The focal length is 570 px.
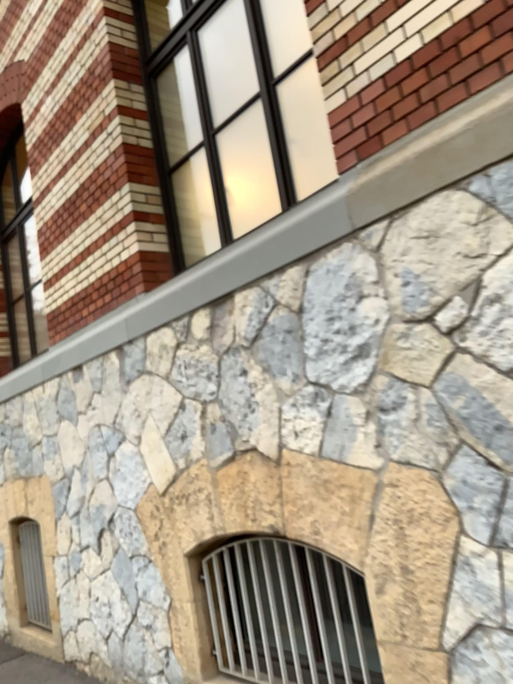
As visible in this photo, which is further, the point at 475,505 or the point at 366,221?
the point at 366,221

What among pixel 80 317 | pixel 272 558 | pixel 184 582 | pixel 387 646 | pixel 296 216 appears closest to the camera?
pixel 387 646

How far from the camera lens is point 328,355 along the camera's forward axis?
2.41 meters

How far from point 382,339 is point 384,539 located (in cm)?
77

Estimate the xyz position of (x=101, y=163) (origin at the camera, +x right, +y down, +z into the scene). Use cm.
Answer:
(-114, -127, 425)

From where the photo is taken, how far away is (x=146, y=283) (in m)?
3.86

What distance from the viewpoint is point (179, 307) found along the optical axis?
3.29 metres

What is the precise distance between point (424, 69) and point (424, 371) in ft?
3.73

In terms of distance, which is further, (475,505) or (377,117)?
(377,117)

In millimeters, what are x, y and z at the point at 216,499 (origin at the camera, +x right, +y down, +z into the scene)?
(-206, 876, 3047)

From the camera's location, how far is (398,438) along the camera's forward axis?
2164mm

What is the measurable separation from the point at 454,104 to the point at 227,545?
238 centimetres

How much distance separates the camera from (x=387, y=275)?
2.19 m

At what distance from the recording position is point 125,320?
3.75 m

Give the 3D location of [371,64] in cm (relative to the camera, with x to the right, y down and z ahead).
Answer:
(47, -111, 235)

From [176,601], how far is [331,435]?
5.37 feet

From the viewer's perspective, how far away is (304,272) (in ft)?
8.29

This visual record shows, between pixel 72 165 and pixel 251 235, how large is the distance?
2403mm

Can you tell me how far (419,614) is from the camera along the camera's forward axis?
2096 millimetres

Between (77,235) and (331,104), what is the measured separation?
2.70 metres

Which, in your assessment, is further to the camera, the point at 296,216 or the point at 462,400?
the point at 296,216

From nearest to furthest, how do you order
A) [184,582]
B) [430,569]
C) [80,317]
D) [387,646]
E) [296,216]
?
[430,569] < [387,646] < [296,216] < [184,582] < [80,317]

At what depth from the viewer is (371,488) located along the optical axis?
7.41ft
